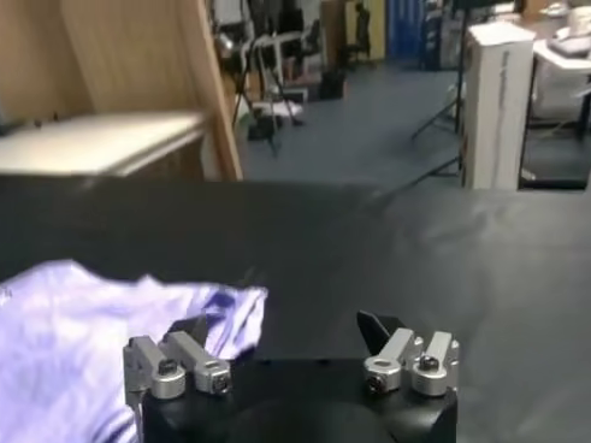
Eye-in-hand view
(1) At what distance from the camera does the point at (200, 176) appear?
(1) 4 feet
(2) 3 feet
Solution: 1
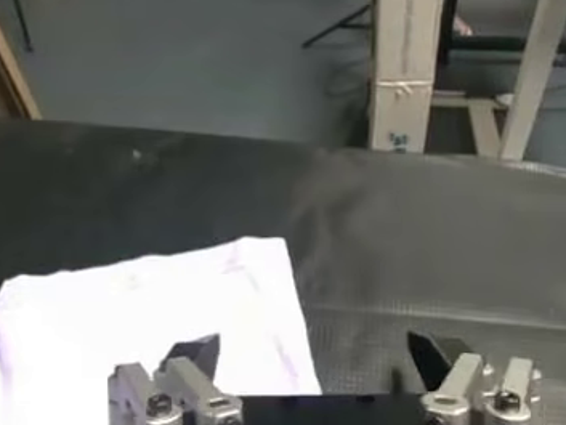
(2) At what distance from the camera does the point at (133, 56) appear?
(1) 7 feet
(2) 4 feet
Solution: 1
